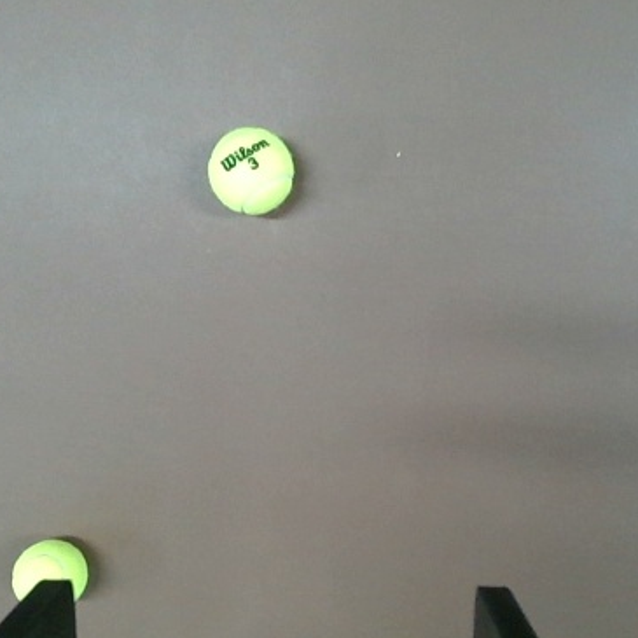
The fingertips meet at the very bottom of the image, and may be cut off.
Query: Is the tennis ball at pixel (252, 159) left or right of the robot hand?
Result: left
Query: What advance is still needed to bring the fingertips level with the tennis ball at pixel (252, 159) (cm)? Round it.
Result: 38 centimetres
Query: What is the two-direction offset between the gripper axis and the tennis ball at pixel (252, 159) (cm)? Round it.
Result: left: 4 centimetres / up: 19 centimetres
